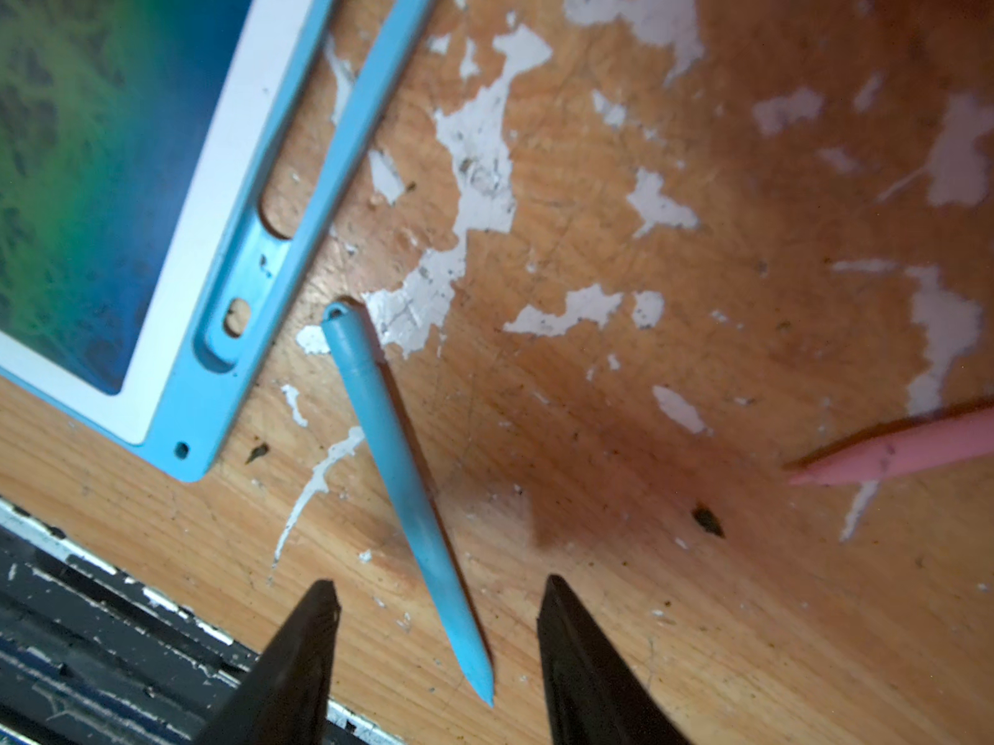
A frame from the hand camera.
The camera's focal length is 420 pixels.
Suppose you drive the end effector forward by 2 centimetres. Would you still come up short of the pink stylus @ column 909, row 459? no
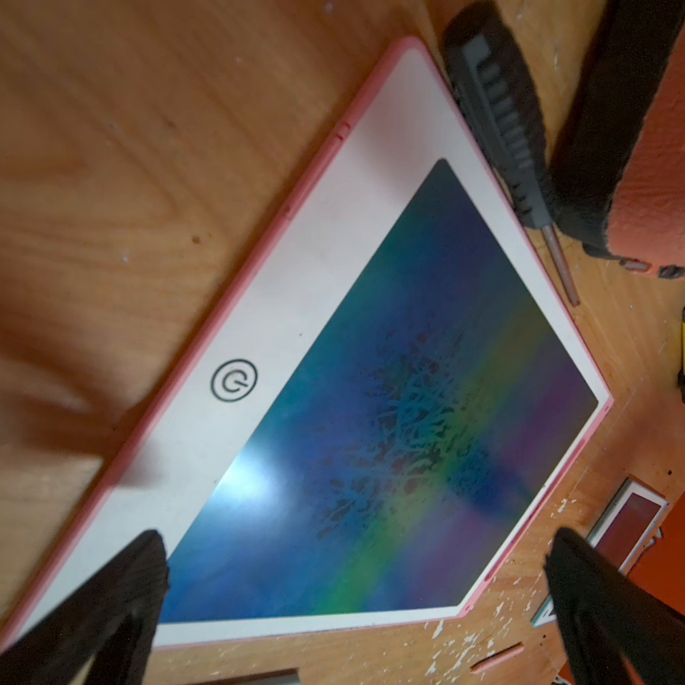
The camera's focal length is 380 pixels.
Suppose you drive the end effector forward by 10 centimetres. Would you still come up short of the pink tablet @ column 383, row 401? no
